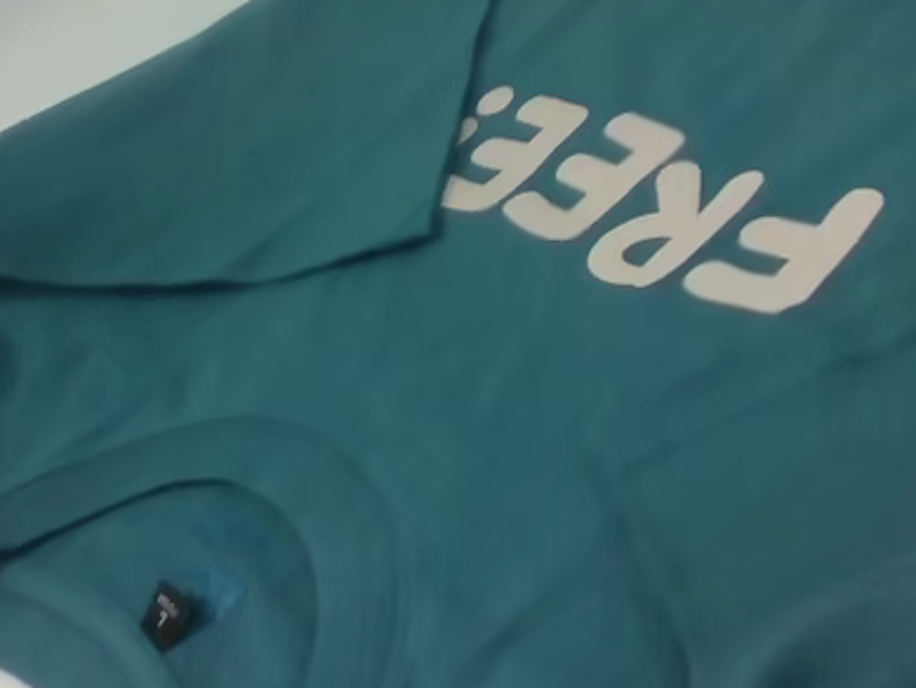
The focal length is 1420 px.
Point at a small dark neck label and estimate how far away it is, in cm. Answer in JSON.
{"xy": [166, 609], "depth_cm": 39.4}
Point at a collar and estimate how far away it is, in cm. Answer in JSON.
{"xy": [283, 498], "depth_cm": 39.9}
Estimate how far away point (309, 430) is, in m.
0.416
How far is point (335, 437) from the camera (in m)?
0.408
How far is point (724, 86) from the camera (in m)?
0.435
